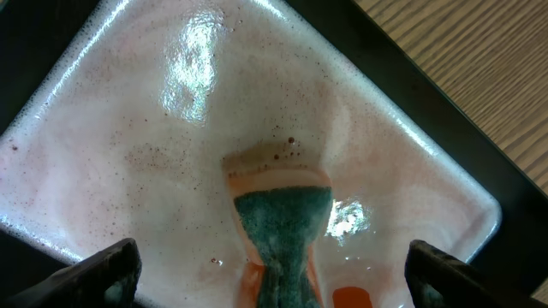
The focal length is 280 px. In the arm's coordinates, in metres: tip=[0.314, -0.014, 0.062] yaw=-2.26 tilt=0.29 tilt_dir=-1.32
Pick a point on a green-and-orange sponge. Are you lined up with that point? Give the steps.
Green-and-orange sponge: at (282, 231)
Going straight down, the gripper lands at: (260, 221)
Error right in the image ≈ 0.009 m
Error up in the image ≈ -0.003 m
Image right, in the arm's axes = (cos(yaw), sin(yaw)) = (cos(-2.26), sin(-2.26)) = (-0.636, -0.772)
Image up, in the arm's axes = (-sin(yaw), cos(yaw)) = (0.772, -0.636)
Move = error right · image right + error up · image up = 0.009 · (-0.636, -0.772) + (-0.003) · (0.772, -0.636) = (-0.008, -0.005) m
Target = tip + move = (0.314, -0.014) + (-0.008, -0.005) = (0.306, -0.019) m
Length of the move = √((-0.008)² + (-0.005)²) = 0.009 m
Lined up (within 0.02 m)? 0.009 < 0.02, so yes
